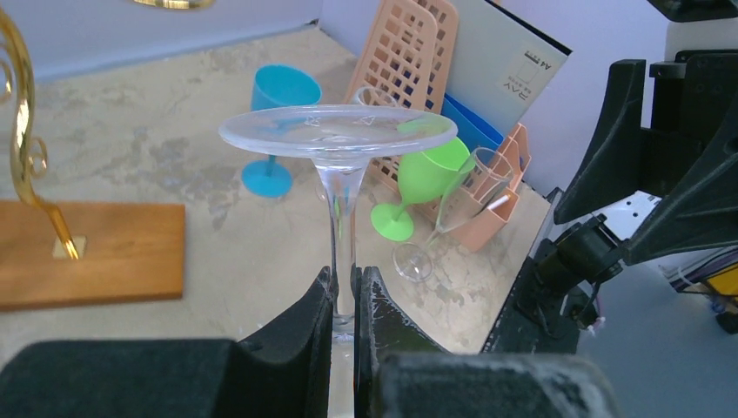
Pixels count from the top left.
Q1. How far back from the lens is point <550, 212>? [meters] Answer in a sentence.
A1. The z-distance from the camera to point <550, 212> is 0.783 m.

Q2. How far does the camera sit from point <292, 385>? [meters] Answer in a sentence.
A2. Along the camera's viewing axis, point <292, 385> is 0.063 m out.

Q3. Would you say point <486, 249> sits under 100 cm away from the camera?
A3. Yes.

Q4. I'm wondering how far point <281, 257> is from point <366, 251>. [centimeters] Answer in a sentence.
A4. Point <281, 257> lies at a distance from point <366, 251> of about 12.4 cm.

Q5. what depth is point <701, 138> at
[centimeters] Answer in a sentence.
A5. Point <701, 138> has a depth from the camera of 23.5 cm.

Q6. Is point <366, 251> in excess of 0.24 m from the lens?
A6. Yes.

